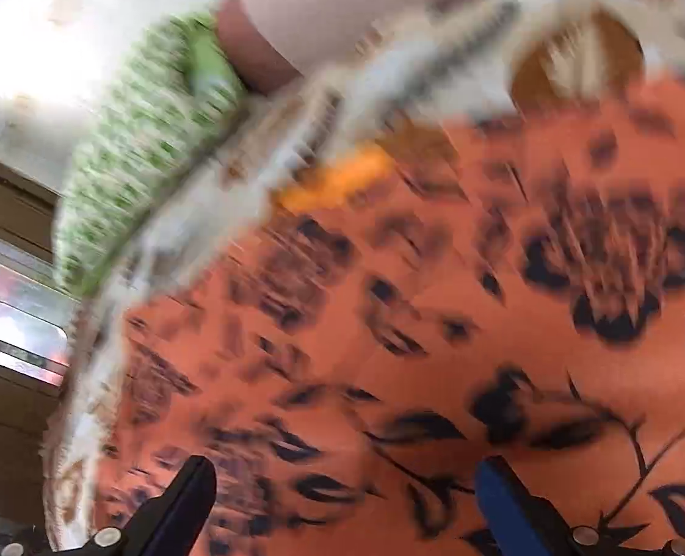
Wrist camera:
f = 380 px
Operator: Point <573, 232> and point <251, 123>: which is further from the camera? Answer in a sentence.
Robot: Point <251, 123> is deeper.
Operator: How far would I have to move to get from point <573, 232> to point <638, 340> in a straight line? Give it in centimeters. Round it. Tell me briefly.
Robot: About 5 centimeters apart.
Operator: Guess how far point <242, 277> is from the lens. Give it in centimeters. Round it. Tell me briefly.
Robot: Close to 27 centimeters.
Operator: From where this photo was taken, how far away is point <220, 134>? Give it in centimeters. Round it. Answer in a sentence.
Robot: It's 53 centimeters away.
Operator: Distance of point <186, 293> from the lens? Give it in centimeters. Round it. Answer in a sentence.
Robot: The depth is 32 centimeters.
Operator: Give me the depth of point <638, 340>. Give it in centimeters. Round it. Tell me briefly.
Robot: Depth: 11 centimeters.
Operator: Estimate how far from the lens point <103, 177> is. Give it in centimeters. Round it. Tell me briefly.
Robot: 53 centimeters or so.
